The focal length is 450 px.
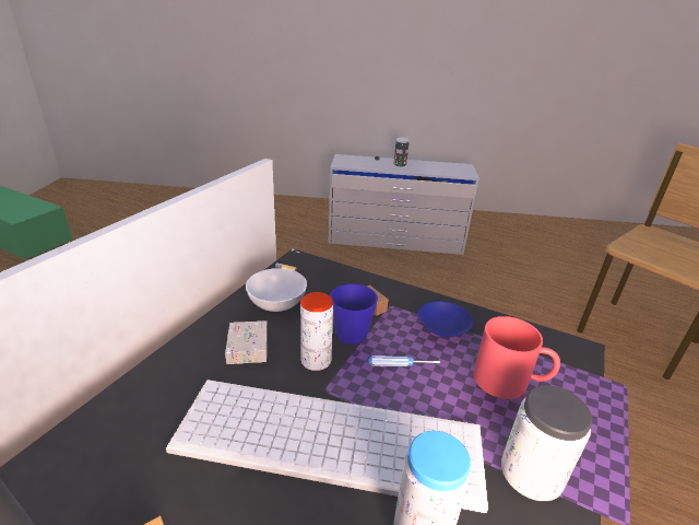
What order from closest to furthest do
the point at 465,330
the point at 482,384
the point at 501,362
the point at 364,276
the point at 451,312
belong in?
the point at 501,362
the point at 482,384
the point at 465,330
the point at 451,312
the point at 364,276

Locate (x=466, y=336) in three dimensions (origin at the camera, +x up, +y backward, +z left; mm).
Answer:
(-143, -868, -228)

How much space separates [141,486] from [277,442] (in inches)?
7.08

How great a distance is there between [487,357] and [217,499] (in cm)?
44.6

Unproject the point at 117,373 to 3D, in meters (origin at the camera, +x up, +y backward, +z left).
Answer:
(-0.201, -0.808, 0.420)

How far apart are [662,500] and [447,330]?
1.165m

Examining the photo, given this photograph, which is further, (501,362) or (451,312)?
(451,312)

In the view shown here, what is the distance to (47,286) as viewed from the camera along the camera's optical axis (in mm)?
646

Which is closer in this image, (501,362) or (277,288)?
(501,362)

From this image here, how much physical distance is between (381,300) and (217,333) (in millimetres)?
324

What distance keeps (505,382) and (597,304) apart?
1950 mm

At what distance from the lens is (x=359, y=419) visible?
26.35 inches

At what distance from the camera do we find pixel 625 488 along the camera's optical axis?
609mm

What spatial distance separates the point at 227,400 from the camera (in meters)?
0.684

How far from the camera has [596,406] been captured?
0.732m

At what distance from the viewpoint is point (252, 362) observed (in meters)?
0.778

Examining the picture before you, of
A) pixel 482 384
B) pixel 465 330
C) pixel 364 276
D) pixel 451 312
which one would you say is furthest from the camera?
pixel 364 276

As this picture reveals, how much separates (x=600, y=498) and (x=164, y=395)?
0.646 m

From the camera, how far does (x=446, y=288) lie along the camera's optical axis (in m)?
2.420

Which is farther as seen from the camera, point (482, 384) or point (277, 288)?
point (277, 288)

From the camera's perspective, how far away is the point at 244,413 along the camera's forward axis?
0.668m

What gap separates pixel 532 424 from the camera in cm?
54.5

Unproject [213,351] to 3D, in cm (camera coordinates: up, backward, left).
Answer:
(-15.9, -79.9, 24.3)
